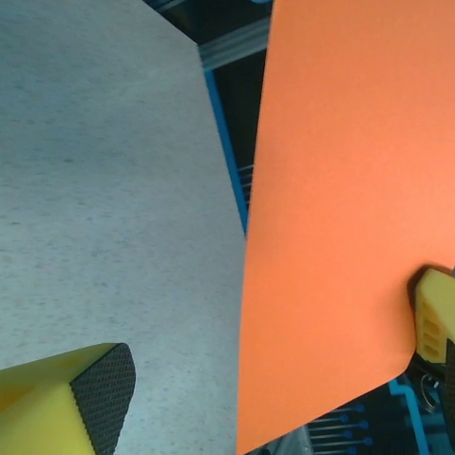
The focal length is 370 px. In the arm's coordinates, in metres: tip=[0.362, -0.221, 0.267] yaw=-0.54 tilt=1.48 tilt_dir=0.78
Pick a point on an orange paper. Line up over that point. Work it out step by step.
Orange paper: pixel (399, 104)
Where the gripper would land: left of the picture
Error right in the picture ≈ -0.010 m (measured parallel to the ground, though from here the point appears right of the landing spot)
Error up in the picture ≈ 0.092 m
Picture right, in the arm's axes = (cos(yaw), sin(yaw)) = (cos(-0.54), sin(-0.54)) = (0.858, -0.514)
Picture up, in the arm's axes = (-sin(yaw), cos(yaw)) = (0.514, 0.858)
Move = error right * picture right + error up * picture up = -0.010 * (0.858, -0.514) + 0.092 * (0.514, 0.858) = (0.039, 0.084) m
Target = tip + move = (0.362, -0.221) + (0.039, 0.084) = (0.401, -0.137) m
Distance to move = sqrt(0.039^2 + 0.084^2) = 0.093 m
Lined up before the move (within 0.02 m)? 0.093 >= 0.02, so no
